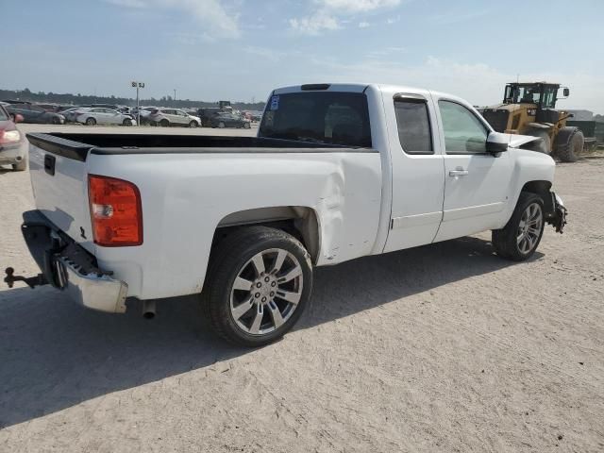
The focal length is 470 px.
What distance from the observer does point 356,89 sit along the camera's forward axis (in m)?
4.13

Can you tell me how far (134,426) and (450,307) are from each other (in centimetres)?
286

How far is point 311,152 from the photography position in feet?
11.2

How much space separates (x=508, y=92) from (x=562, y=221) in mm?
13779

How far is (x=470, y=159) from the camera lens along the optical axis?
467cm

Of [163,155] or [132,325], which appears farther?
[132,325]

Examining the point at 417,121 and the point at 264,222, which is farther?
the point at 417,121

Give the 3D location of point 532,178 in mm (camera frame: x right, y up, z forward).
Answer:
(2690, 556, 5531)

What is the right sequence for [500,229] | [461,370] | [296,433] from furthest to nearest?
[500,229] > [461,370] > [296,433]

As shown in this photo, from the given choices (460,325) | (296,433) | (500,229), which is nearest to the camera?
(296,433)

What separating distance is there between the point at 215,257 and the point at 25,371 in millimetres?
1390

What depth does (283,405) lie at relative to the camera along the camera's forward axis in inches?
109

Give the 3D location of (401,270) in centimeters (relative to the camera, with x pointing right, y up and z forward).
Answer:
(110, -49, 525)

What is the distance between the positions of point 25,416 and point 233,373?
1.18 meters

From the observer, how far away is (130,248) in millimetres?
2715

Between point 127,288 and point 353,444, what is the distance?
5.03 ft

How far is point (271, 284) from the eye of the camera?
11.1ft

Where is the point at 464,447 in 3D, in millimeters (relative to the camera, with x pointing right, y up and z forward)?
(854, -1161, 2488)

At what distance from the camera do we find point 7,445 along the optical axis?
2.37 metres

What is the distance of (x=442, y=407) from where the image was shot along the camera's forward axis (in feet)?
9.23

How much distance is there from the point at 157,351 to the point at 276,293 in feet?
3.06

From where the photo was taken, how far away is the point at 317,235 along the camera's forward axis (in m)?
3.62

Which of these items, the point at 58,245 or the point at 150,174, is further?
the point at 58,245
